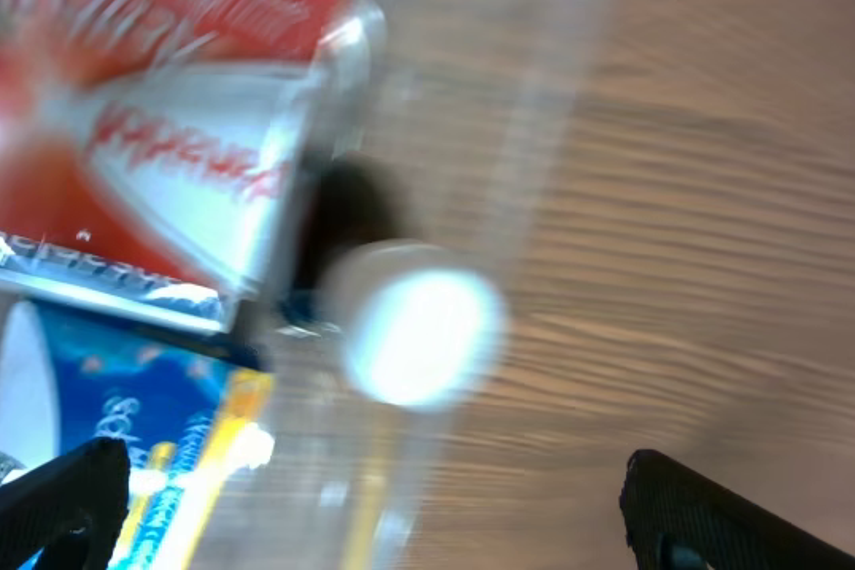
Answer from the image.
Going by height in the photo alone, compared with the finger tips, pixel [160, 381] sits higher.
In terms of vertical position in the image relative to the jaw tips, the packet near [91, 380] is further up.
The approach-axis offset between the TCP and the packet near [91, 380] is 6.1 centimetres.
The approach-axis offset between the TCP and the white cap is 1.7 centimetres.
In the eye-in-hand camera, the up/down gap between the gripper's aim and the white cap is 2.4 centimetres up.
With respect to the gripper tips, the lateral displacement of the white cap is 0.9 centimetres right.
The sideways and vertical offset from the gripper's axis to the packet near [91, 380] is 8.9 centimetres left and 2.6 centimetres down.
